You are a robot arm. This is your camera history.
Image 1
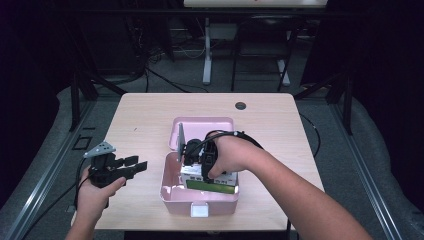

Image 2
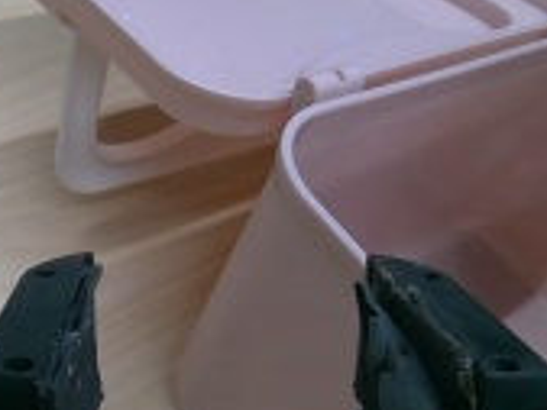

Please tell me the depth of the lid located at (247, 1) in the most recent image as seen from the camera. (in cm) The photo places the lid located at (247, 1) in the most recent image at a depth of 29.8 centimetres.
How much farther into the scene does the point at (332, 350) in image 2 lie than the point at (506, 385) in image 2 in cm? The depth gap between the point at (506, 385) in image 2 and the farther point at (332, 350) in image 2 is 10.4 centimetres.
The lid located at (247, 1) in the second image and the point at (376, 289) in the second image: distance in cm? The direct distance between the lid located at (247, 1) in the second image and the point at (376, 289) in the second image works out to 21.2 centimetres.
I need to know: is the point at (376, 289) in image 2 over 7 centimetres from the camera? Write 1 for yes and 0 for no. 1
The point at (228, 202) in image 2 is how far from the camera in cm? The photo places the point at (228, 202) in image 2 at a depth of 34.1 centimetres.
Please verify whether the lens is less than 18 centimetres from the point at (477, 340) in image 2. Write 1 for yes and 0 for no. 1
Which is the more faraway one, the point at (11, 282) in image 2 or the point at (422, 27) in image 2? Of the point at (11, 282) in image 2 and the point at (422, 27) in image 2, the camera is farther from the point at (422, 27) in image 2.
